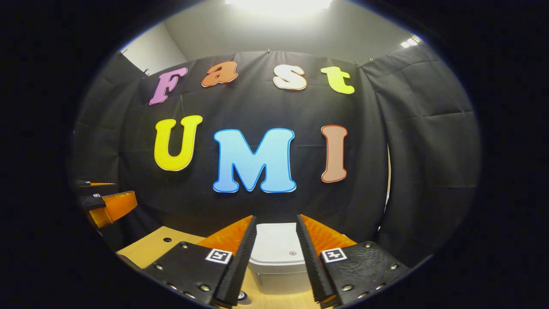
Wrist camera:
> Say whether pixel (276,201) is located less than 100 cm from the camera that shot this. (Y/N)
Y
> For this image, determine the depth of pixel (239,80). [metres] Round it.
0.58 m
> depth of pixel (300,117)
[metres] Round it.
0.59 m
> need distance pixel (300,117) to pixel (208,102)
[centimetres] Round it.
45 cm
